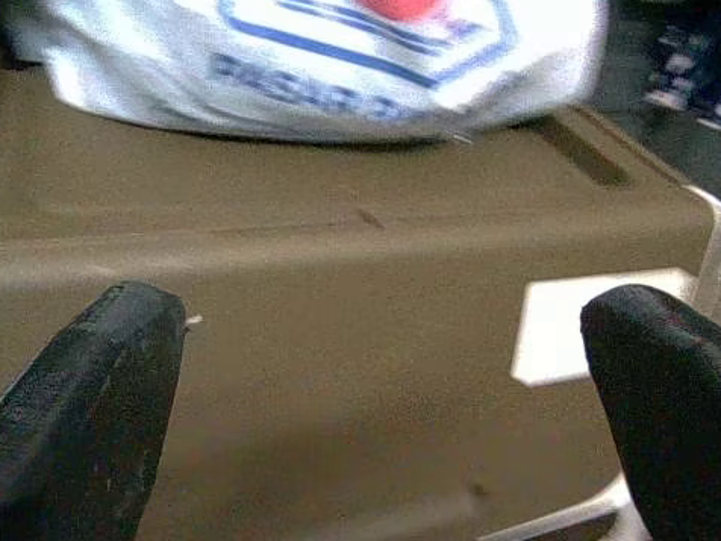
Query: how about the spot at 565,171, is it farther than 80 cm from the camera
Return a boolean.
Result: false
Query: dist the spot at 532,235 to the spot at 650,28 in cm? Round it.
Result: 75
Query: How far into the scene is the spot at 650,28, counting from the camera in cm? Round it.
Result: 87
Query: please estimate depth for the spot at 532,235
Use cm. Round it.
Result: 28
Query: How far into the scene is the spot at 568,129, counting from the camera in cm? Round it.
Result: 38
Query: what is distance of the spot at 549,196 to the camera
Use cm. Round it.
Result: 33
